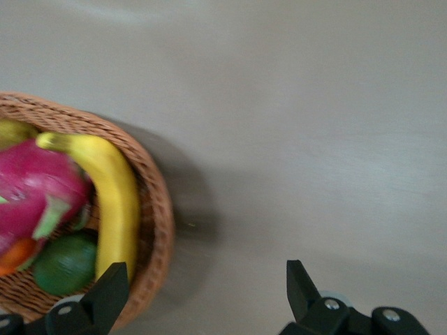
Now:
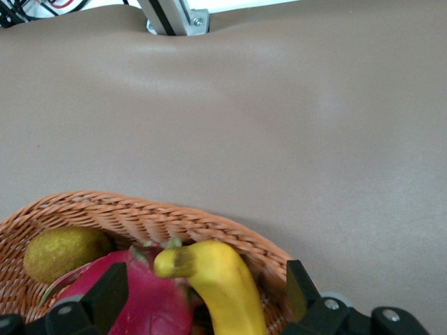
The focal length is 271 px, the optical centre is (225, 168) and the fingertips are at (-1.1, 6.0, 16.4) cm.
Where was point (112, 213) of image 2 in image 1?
[34, 111]
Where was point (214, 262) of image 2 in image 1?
[87, 147]
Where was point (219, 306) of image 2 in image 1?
[96, 178]
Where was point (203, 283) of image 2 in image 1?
[81, 160]
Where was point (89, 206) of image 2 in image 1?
[17, 104]
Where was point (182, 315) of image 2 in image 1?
[73, 181]
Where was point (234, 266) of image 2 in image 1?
[106, 153]
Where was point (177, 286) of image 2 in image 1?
[69, 163]
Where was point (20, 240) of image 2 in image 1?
out of view
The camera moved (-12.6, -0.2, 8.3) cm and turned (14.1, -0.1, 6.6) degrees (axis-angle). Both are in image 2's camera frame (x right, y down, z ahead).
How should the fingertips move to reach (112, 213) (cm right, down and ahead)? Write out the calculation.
Same point in image 1: (34, 111)
Lens distortion: small
Without the rotation = (34, 111) rotated by (-14.1, 0.1, -6.6) degrees = (35, 200)
Parallax in x = 35 - 112 = -77 px
Pixels from centre = 35 - 225 = -190 px
Depth = (focal length · move right - pixels from centre · move ahead) / parallax = (271 · (-12.6) - (-190) · 8.3) / (-77) = (-3414.6 - (-1577)) / (-77) = -1837.6 / (-77) = 23.9 cm
Right of the camera = (x - centre x) · depth / focal length = (112 - 225) · 23.9 / 271 = -10.0 cm
Down from the camera = (y - centre y) · depth / focal length = (213 - 168) · 23.9 / 271 = 4.0 cm
From the fingertips = (right, down, depth) - fingertips = (-10.0, 4.0, 23.9) - (-1.1, 6.0, 16.4) = (-8.9, -2.0, 7.5) cm
Is that point where the fingertips would close? no
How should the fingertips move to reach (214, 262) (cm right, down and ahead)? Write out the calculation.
Same point in image 1: (87, 147)
Lens distortion: small
Without the rotation = (87, 147) rotated by (-14.1, 0.1, -6.6) degrees = (87, 230)
Parallax in x = 87 - 214 = -127 px
Pixels from centre = 87 - 225 = -138 px
Depth = (focal length · move right - pixels from centre · move ahead) / parallax = (271 · (-12.6) - (-138) · 8.3) / (-127) = (-3414.6 - (-1145.4)) / (-127) = -2269.2 / (-127) = 17.9 cm
Right of the camera = (x - centre x) · depth / focal length = (214 - 225) · 17.9 / 271 = -0.7 cm
Down from the camera = (y - centre y) · depth / focal length = (262 - 168) · 17.9 / 271 = 6.2 cm
From the fingertips = (right, down, depth) - fingertips = (-0.7, 6.2, 17.9) - (-1.1, 6.0, 16.4) = (0.4, 0.2, 1.5) cm
Is that point where the fingertips would close? maybe
